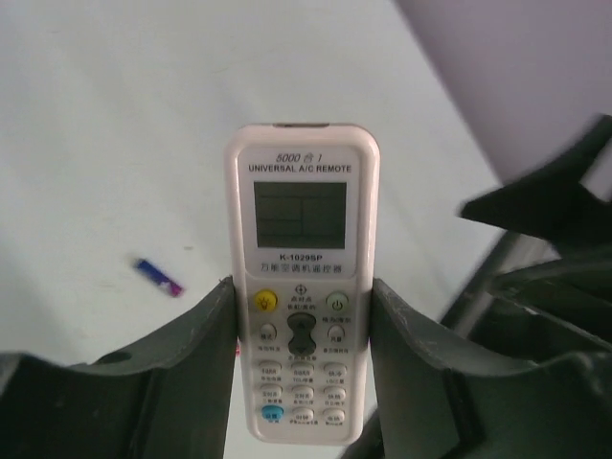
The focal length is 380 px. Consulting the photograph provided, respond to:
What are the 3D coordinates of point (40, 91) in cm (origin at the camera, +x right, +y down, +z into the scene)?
(-21.3, -11.1, 30.1)

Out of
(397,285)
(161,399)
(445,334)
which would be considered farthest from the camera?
(397,285)

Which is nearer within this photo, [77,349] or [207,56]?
[77,349]

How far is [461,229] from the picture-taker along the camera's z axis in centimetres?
55.8

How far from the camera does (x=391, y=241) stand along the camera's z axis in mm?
470

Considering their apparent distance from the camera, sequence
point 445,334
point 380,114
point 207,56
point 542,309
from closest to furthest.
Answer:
point 445,334
point 542,309
point 207,56
point 380,114

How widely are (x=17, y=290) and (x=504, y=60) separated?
70.5 centimetres

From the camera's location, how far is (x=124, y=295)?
0.970 ft

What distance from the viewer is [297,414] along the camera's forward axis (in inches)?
5.91

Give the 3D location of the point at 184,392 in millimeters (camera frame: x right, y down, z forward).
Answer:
(-27, 36, 81)

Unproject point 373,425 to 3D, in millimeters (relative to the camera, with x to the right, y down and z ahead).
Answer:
(71, 209, 392)

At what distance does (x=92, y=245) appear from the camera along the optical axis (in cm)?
29.2

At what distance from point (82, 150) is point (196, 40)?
174 mm

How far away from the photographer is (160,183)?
0.334m

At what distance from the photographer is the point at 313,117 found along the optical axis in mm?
455

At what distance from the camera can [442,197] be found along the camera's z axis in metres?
0.550

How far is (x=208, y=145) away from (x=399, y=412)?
0.324 m

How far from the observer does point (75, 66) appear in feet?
1.051

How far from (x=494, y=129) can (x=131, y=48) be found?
596 millimetres

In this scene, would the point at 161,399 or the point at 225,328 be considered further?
the point at 225,328

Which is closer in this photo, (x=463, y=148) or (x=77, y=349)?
(x=77, y=349)

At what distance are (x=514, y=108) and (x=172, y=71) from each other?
55.4 cm
